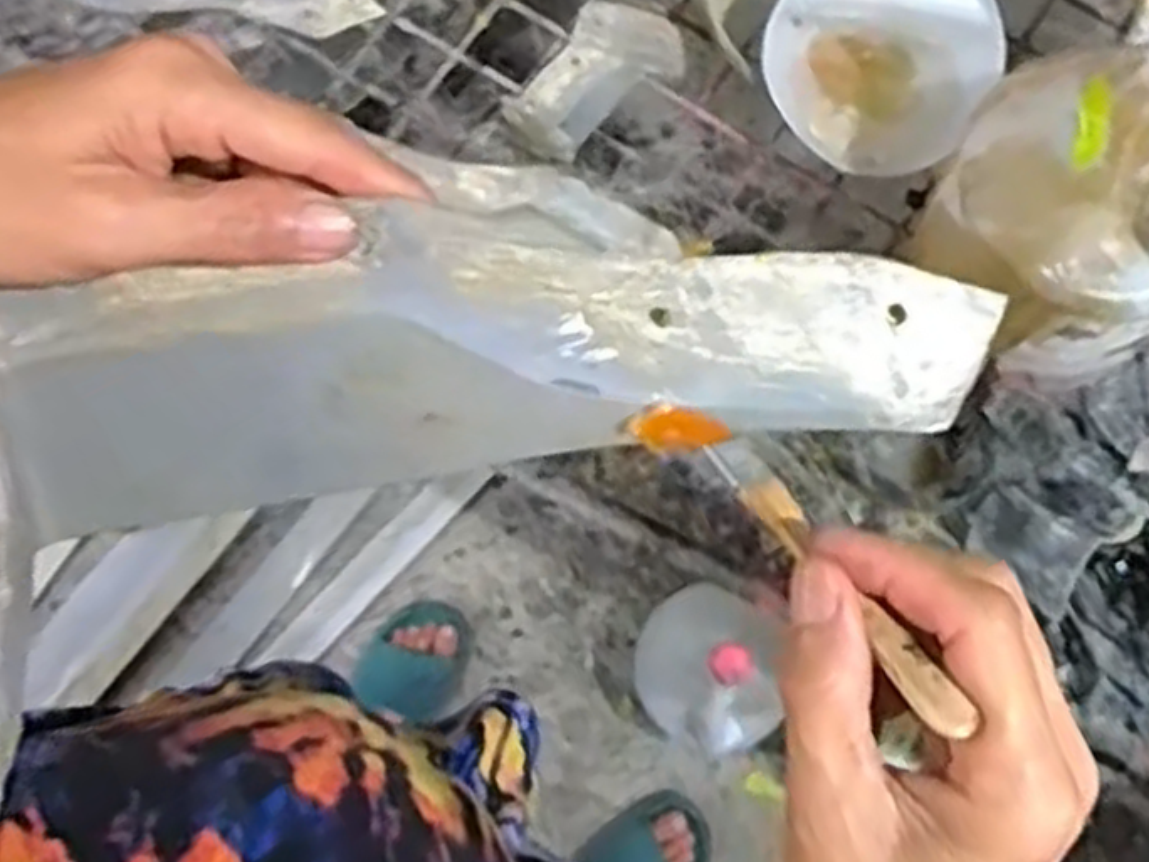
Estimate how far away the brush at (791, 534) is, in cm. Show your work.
Edge pixels: (655, 406), (978, 727)
True size across the view ~ 11.7 cm
Size in pixels = sqrt((978 - 655)**2 + (727 - 406)**2) = 455 px
Focal length ~ 1190 px
Distance from the camera = focal length * true size / size in pixels = 1190 * 11.7 / 455 = 30.6 cm
